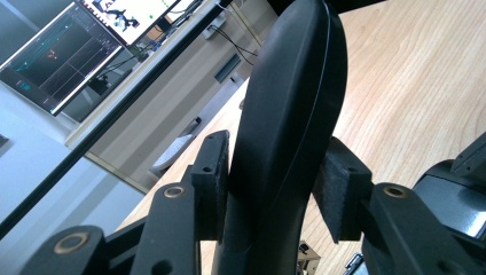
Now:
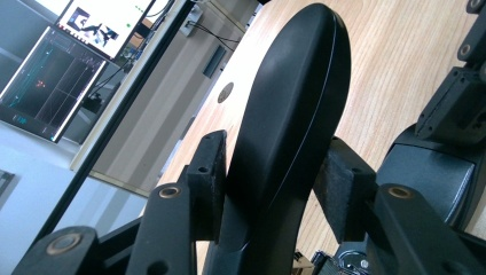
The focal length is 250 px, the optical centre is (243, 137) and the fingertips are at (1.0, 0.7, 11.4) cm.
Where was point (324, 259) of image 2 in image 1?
[358, 266]
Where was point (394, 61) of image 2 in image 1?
[427, 103]
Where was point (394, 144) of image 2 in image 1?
[425, 175]
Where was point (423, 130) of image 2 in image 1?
[460, 168]
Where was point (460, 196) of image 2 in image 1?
[484, 227]
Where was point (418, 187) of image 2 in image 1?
[444, 214]
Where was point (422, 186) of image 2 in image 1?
[448, 213]
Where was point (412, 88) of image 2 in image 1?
[442, 130]
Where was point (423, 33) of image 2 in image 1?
[456, 85]
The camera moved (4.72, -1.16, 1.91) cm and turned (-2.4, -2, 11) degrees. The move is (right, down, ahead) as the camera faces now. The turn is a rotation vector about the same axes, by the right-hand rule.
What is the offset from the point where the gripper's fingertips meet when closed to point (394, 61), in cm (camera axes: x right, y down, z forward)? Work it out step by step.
Match in image 1: (427, 103)
Lens distortion: small
Without the rotation = (427, 103) rotated by (2.4, 2, -11) degrees = (431, 55)
Disparity in x = 431 − 394 = 37 px
Pixels from centre = 431 − 243 = 188 px
Depth = (focal length × move right − pixels from centre × move ahead) ÷ disparity = (250 × 4.72 − 188 × 1.91) ÷ 37 = (1180 − 359.08) ÷ 37 = 820.92 ÷ 37 = 22.2 cm
Right of the camera ≈ 13.6 cm
Down from the camera ≈ -6.8 cm
From the fingertips = (right, down, depth) − fingertips = (13.6, -6.8, 22.2) − (1.0, 0.7, 11.4) = (12.6, -7.5, 10.8) cm
Would the fingertips close on that exact spot? no
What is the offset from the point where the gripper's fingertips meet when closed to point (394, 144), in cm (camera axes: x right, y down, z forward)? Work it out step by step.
Match in image 1: (425, 175)
Lens distortion: small
Without the rotation = (425, 175) rotated by (2.4, 2, -11) degrees = (441, 128)
Disparity in x = 441 − 394 = 47 px
Pixels from centre = 441 − 243 = 198 px
Depth = (focal length × move right − pixels from centre × move ahead) ÷ disparity = (250 × 4.72 − 198 × 1.91) ÷ 47 = (1180 − 378.18) ÷ 47 = 801.82 ÷ 47 = 17.1 cm
Right of the camera ≈ 10.5 cm
Down from the camera ≈ 0.5 cm
From the fingertips = (right, down, depth) − fingertips = (10.5, 0.5, 17.1) − (1.0, 0.7, 11.4) = (9.5, -0.2, 5.7) cm
Would the fingertips close on that exact spot? no
